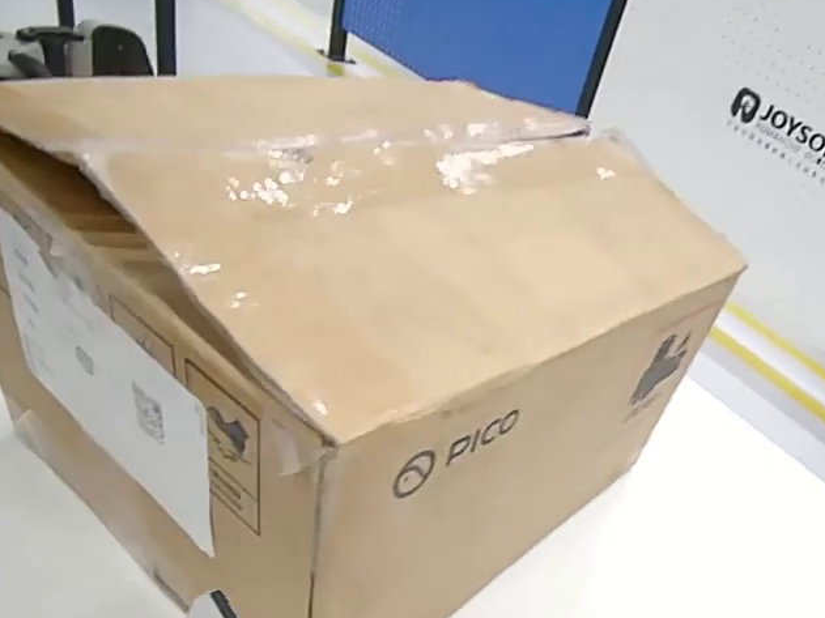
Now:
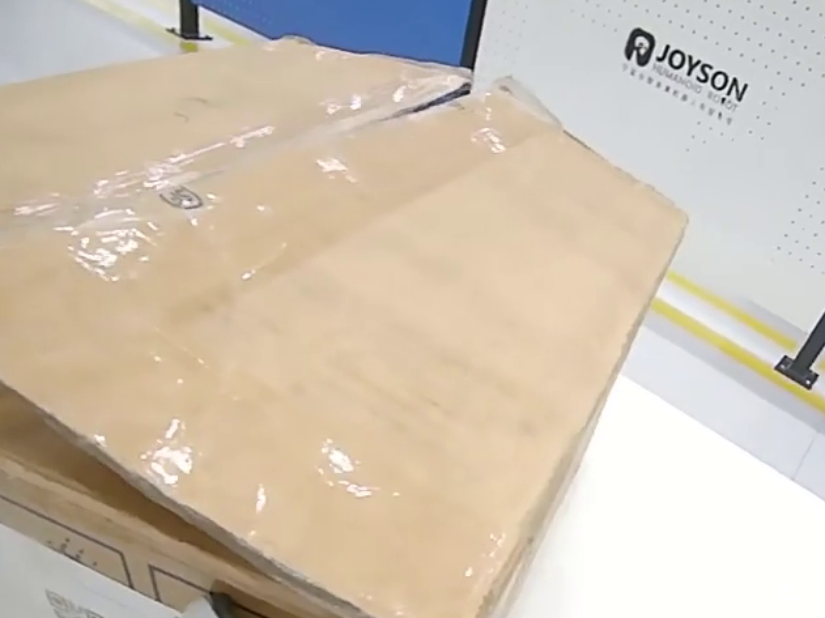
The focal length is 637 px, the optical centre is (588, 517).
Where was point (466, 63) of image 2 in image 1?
[582, 111]
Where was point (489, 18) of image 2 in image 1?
[608, 69]
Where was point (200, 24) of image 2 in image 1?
[347, 48]
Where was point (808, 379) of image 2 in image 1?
out of view
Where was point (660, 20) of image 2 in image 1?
[768, 82]
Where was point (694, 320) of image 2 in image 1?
[765, 363]
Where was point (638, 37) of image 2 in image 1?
[745, 96]
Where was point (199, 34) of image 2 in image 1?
[345, 58]
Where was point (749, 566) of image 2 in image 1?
[766, 522]
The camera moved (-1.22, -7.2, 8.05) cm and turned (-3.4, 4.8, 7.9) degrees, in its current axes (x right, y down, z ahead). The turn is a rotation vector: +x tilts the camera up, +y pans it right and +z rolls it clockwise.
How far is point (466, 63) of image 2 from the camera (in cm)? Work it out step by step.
In image 1: (582, 111)
Lens distortion: too large to triangulate
Depth ≈ 213.0 cm
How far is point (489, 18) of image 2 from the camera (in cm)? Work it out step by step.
In image 1: (608, 69)
Lens distortion: too large to triangulate
Depth ≈ 202.5 cm
